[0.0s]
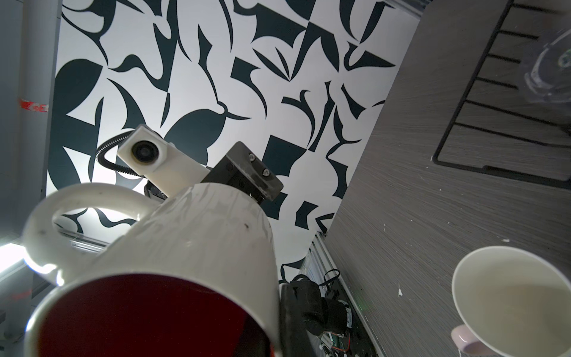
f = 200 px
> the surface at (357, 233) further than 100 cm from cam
No
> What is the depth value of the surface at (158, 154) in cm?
19.1 cm
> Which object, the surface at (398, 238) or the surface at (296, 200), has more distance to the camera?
The surface at (296, 200)
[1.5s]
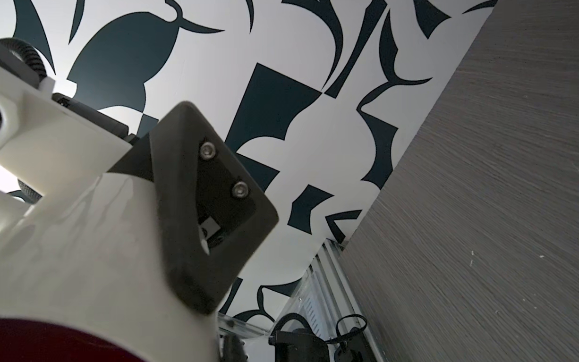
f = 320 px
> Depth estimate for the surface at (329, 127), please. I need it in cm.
65.4 cm
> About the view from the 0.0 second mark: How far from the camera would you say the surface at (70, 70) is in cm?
57.8 cm
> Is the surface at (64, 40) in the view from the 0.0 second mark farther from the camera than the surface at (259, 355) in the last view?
Yes
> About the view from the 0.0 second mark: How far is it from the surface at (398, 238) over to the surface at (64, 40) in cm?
98.1 cm
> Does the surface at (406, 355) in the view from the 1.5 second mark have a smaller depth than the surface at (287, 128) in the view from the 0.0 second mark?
Yes
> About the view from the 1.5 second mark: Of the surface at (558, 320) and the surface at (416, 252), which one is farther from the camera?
The surface at (416, 252)
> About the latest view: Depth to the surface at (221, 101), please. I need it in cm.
59.2 cm
